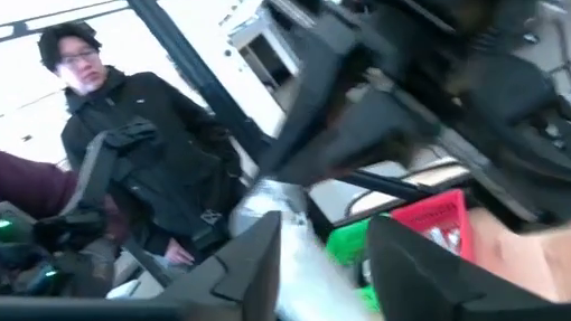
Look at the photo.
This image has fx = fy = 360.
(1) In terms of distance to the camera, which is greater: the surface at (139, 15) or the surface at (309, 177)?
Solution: the surface at (139, 15)
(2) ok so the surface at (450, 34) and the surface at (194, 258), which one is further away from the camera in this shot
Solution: the surface at (194, 258)
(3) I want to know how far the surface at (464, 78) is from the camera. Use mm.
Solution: roughly 138 millimeters
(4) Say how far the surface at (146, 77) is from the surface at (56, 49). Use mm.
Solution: roughly 311 millimeters
